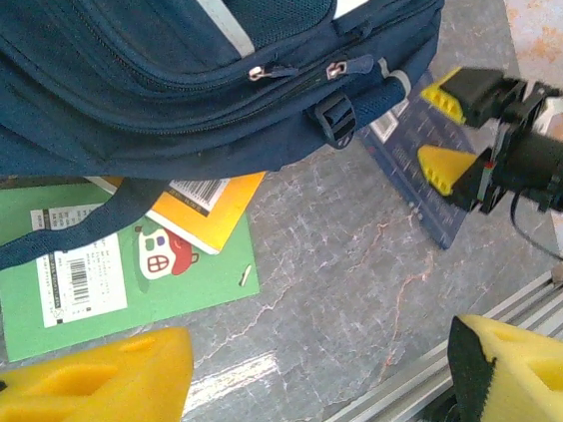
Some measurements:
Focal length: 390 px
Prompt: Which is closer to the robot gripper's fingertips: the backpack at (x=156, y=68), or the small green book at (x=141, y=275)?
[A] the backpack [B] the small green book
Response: A

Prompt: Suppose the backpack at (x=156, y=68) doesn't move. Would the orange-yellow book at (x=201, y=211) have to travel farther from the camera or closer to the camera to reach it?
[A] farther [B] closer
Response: B

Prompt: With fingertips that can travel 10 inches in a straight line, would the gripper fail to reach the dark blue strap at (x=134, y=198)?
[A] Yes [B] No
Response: B

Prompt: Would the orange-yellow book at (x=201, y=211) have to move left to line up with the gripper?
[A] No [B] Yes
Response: A

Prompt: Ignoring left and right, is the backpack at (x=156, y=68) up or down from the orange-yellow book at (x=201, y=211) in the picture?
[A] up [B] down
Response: A

